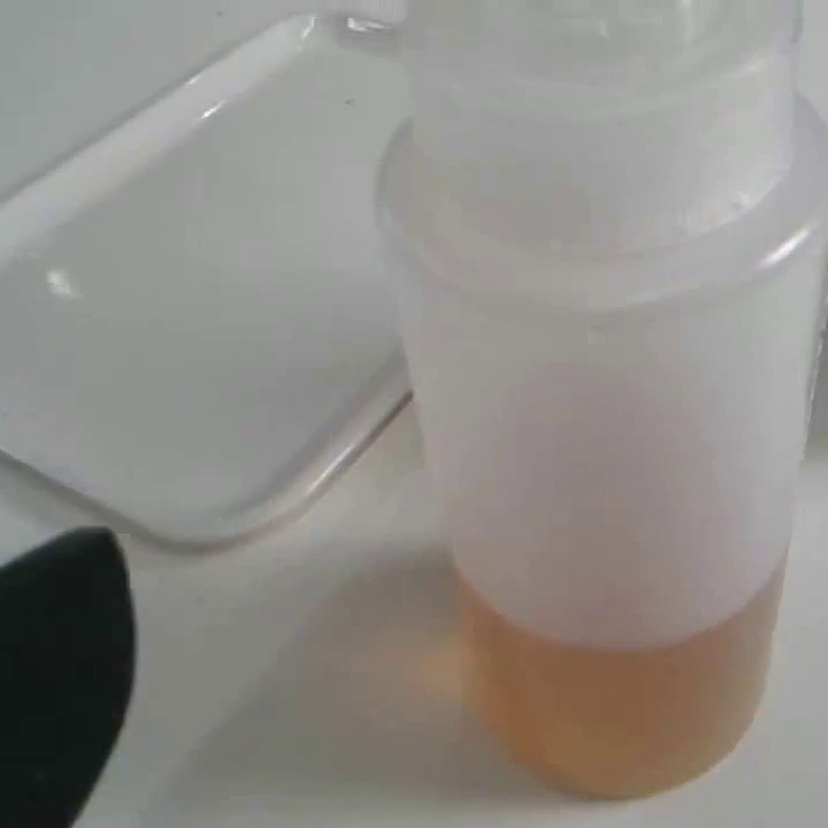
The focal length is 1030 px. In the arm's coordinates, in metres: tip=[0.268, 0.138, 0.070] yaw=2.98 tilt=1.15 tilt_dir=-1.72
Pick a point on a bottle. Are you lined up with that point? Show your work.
Bottle: at (604, 459)
Where the gripper would land if lowered vertically: below the picture
Error right in the picture ≈ 0.008 m
Error up in the picture ≈ 0.034 m
Picture right, in the arm's axes = (cos(yaw), sin(yaw)) = (cos(2.98), sin(2.98)) = (-0.987, 0.161)
Picture up, in the arm's axes = (-sin(yaw), cos(yaw)) = (-0.161, -0.987)
Move = error right × picture right + error up × picture up = 0.008 × (-0.987, 0.161) + 0.034 × (-0.161, -0.987) = (-0.013, -0.032) m
Goal = tip + move = (0.268, 0.138) + (-0.013, -0.032) = (0.255, 0.106) m
Length of the move = √((-0.013)² + (-0.032)²) = 0.035 m
Lined up (within 0.02 m)? 0.035 ≥ 0.02, so no
